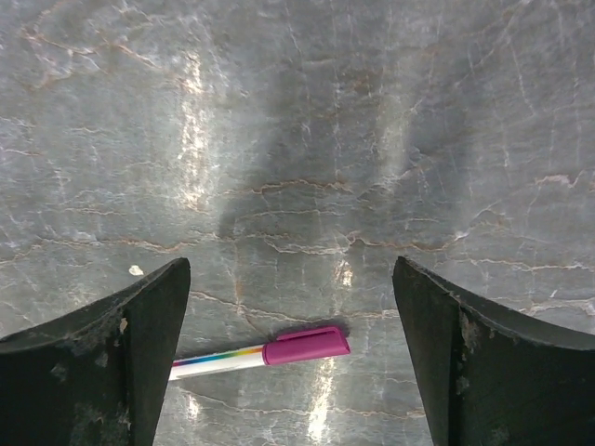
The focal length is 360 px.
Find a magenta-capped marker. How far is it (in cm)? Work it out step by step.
Position in the image: (319, 343)
Edge pixels: (263, 351), (345, 339)
Size in pixels = sqrt((345 - 263)^2 + (351 - 339)^2) = 83 px
Real size ≈ 4.3 cm
Distance = focal length * real size / size in pixels = 360 * 4.3 / 83 = 18.7 cm
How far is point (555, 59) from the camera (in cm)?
13.1
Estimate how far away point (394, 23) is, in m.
0.13
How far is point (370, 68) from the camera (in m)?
0.14
